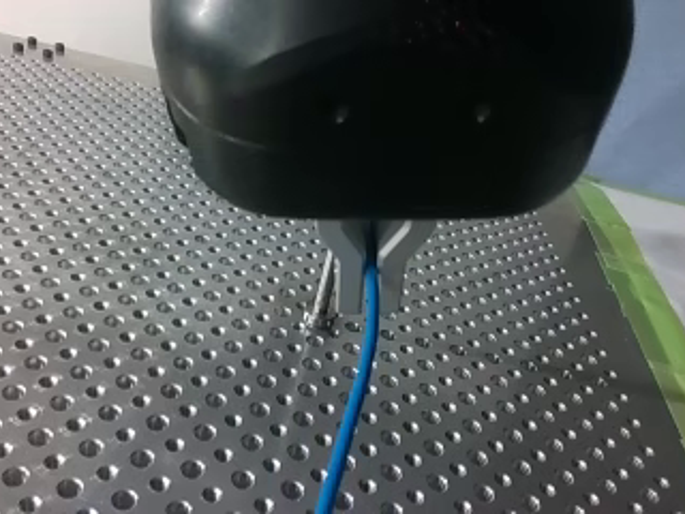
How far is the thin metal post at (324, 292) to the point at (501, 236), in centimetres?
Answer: 21.7 cm.
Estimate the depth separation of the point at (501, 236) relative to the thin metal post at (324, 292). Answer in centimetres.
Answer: 16.7 cm.
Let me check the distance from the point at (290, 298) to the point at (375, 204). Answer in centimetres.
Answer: 27.5 cm.
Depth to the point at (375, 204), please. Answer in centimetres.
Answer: 10.0 cm.
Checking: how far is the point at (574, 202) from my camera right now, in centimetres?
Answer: 62.1 cm.
